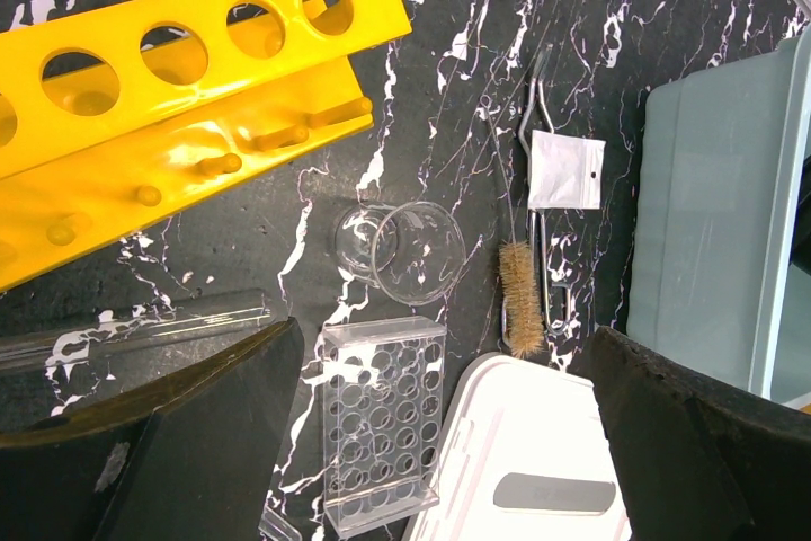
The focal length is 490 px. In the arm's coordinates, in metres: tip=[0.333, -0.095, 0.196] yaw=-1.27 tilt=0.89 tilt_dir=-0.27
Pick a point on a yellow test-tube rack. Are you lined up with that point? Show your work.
Yellow test-tube rack: pixel (172, 102)
Going straight down, the gripper lands at: (283, 265)
Offset right in the image ~ -0.060 m
Offset up in the image ~ 0.076 m
Image right, in the arm's axes = (cos(yaw), sin(yaw)) = (cos(-1.27), sin(-1.27)) = (0.296, -0.955)
Image up, in the arm's axes = (-sin(yaw), cos(yaw)) = (0.955, 0.296)
Move = offset right * image right + offset up * image up = -0.060 * (0.296, -0.955) + 0.076 * (0.955, 0.296) = (0.055, 0.080) m
New position = tip + move = (0.333, -0.095) + (0.055, 0.080) = (0.388, -0.015) m
Distance to move = sqrt(0.055**2 + 0.080**2) = 0.097 m
Lined up (within 0.02 m)? 0.097 >= 0.02, so no
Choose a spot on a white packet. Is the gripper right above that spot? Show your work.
White packet: pixel (567, 171)
Going straight down, the gripper lands at: (283, 265)
Offset right in the image ~ 0.228 m
Offset up in the image ~ 0.061 m
Image right, in the arm's axes = (cos(yaw), sin(yaw)) = (cos(-1.27), sin(-1.27)) = (0.296, -0.955)
Image up, in the arm's axes = (-sin(yaw), cos(yaw)) = (0.955, 0.296)
Move = offset right * image right + offset up * image up = 0.228 * (0.296, -0.955) + 0.061 * (0.955, 0.296) = (0.126, -0.200) m
New position = tip + move = (0.333, -0.095) + (0.126, -0.200) = (0.459, -0.295) m
Distance to move = sqrt(0.126**2 + (-0.200)**2) = 0.236 m
Lined up (within 0.02 m)? 0.236 >= 0.02, so no
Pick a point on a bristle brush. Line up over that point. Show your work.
Bristle brush: pixel (522, 299)
Going straight down, the gripper lands at: (283, 265)
Offset right in the image ~ 0.177 m
Offset up in the image ~ -0.038 m
Image right, in the arm's axes = (cos(yaw), sin(yaw)) = (cos(-1.27), sin(-1.27)) = (0.296, -0.955)
Image up, in the arm's axes = (-sin(yaw), cos(yaw)) = (0.955, 0.296)
Move = offset right * image right + offset up * image up = 0.177 * (0.296, -0.955) + (-0.038) * (0.955, 0.296) = (0.016, -0.180) m
New position = tip + move = (0.333, -0.095) + (0.016, -0.180) = (0.349, -0.275) m
Distance to move = sqrt(0.016**2 + (-0.180)**2) = 0.181 m
Lined up before the move (within 0.02 m)? 0.181 >= 0.02, so no
